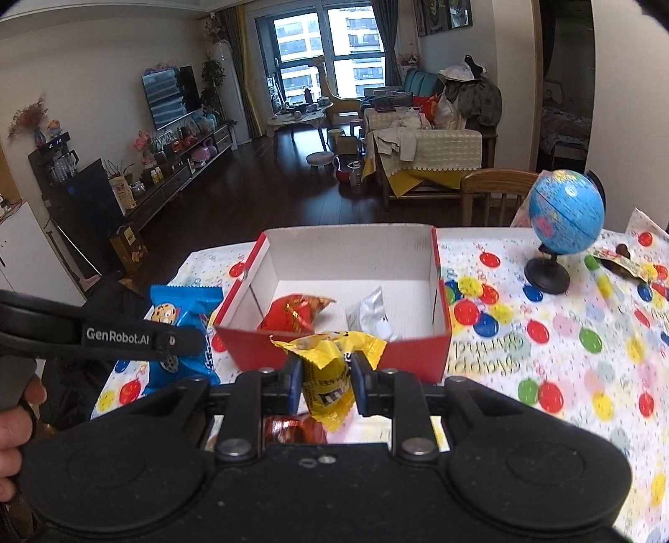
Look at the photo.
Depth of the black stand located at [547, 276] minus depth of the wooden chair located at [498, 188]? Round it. -0.34m
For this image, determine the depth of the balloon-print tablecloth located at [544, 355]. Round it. 0.36m
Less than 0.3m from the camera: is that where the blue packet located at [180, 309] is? yes
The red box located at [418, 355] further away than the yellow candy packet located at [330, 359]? yes
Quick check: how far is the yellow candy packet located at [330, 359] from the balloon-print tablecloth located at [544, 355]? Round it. 0.40m
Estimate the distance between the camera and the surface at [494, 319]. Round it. 0.43m
